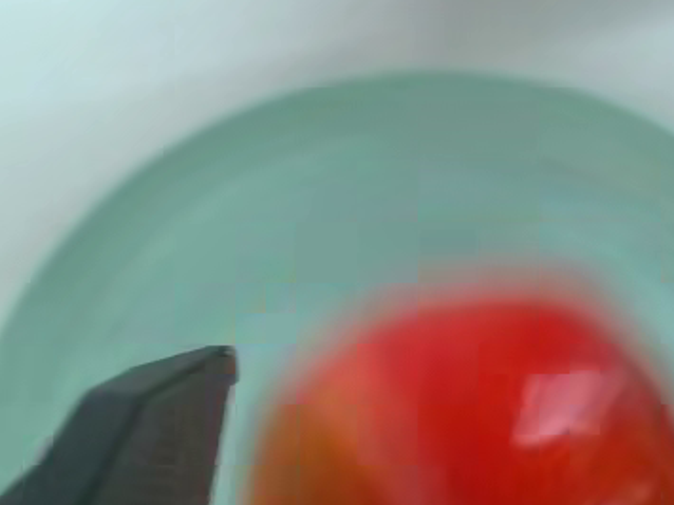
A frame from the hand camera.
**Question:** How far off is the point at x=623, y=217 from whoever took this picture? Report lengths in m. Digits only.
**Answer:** 0.194

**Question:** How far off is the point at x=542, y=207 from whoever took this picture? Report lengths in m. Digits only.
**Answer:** 0.200

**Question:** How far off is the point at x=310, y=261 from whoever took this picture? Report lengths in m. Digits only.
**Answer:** 0.200

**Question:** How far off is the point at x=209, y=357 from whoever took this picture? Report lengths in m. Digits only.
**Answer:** 0.097

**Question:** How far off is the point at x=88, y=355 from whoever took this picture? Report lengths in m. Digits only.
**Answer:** 0.186

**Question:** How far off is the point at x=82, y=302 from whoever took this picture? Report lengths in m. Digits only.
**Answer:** 0.192

